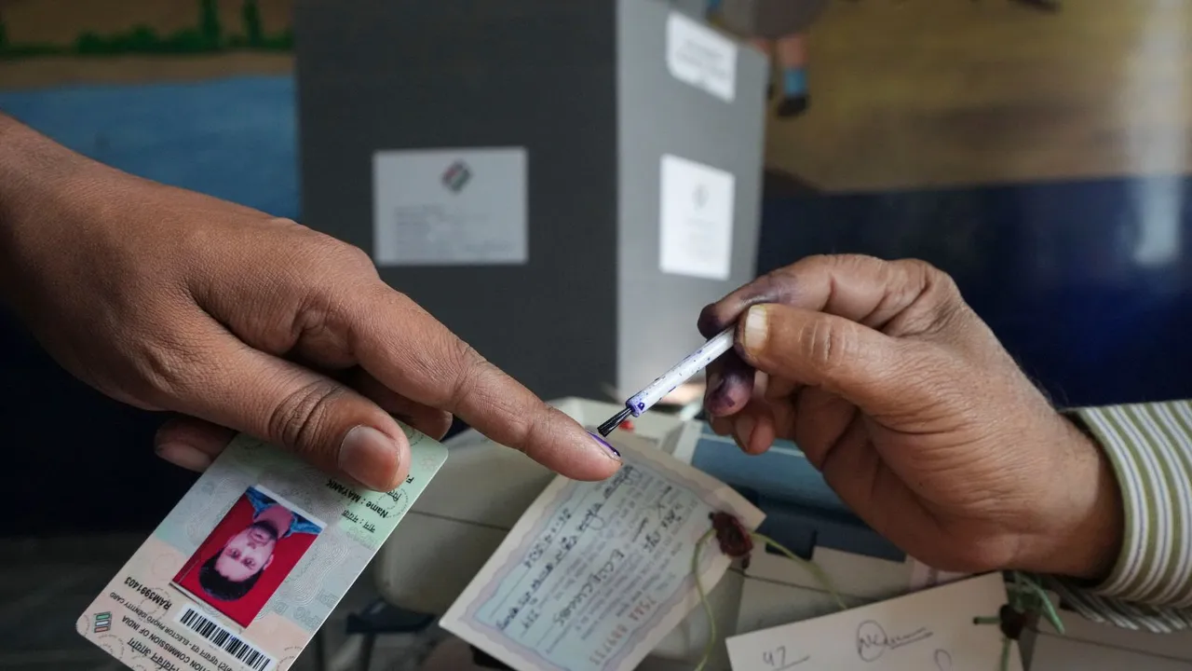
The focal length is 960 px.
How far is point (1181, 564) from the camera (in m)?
0.251
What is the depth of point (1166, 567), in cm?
25.3
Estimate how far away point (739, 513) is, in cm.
27.7
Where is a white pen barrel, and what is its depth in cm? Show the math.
Location: (681, 373)
Opposite edges: (629, 411), (735, 331)
Size in the image = √((735 − 629)² + (411 − 331)²) = 133 px
Physical size ≈ 3.3 cm
Depth = focal length × physical size ÷ size in the image = 960 × 3.3 ÷ 133 = 23.8 cm
